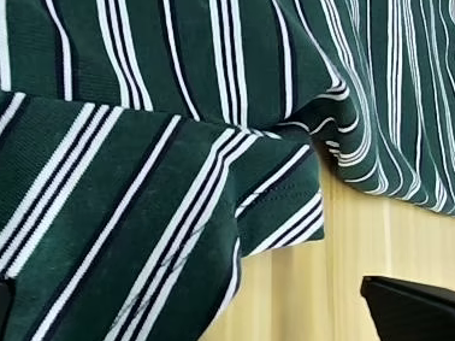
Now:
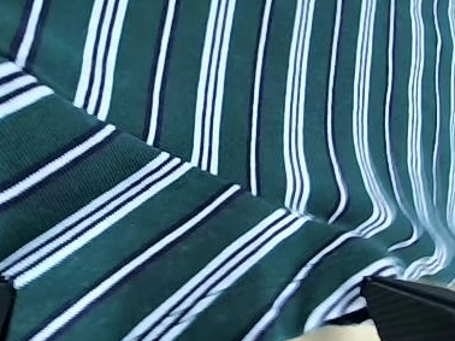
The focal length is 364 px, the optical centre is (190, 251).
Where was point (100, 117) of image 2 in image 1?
moved
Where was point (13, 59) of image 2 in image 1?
moved
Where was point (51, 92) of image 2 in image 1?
moved
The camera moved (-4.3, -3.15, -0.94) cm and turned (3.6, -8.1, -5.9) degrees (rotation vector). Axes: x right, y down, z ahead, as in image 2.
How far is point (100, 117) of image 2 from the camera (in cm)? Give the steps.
Match in image 1: it moved, so can't triangulate
Depth by eye ~ 10.6 cm
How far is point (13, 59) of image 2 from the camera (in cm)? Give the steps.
Match in image 1: it moved, so can't triangulate
Depth by eye ~ 9.7 cm
